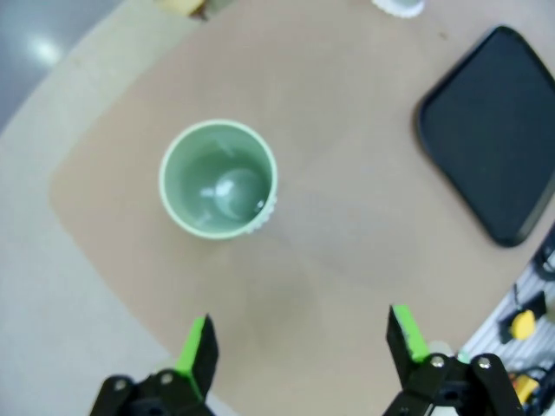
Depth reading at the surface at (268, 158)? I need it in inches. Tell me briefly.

8.8 in.

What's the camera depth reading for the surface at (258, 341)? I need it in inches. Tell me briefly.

15.0 in, roughly.

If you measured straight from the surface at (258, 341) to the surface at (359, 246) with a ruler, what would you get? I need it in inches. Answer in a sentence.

The distance is about 6.9 in.

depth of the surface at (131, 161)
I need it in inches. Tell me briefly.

15.1 in.

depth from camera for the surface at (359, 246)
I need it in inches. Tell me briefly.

15.1 in, roughly.

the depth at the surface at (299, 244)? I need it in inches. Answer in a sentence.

The camera is 15.1 in from the surface at (299, 244).

